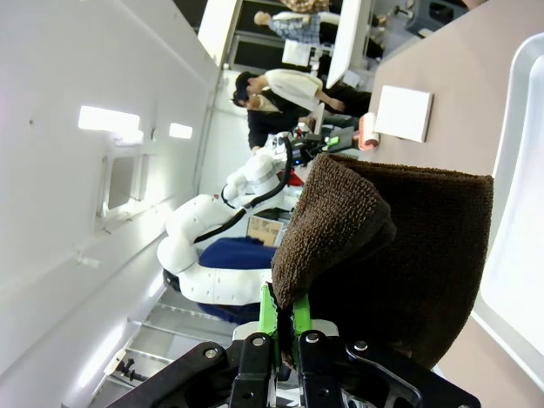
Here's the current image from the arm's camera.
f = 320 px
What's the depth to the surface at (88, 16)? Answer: 1.75 m
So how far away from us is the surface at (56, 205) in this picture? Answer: 1.97 m
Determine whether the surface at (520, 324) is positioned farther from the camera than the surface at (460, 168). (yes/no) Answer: no
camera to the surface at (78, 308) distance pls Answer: 2.38 m
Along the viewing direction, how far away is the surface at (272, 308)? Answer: 0.12 m
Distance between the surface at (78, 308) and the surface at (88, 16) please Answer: 2.43 m
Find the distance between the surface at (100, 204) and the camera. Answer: 2.63 m
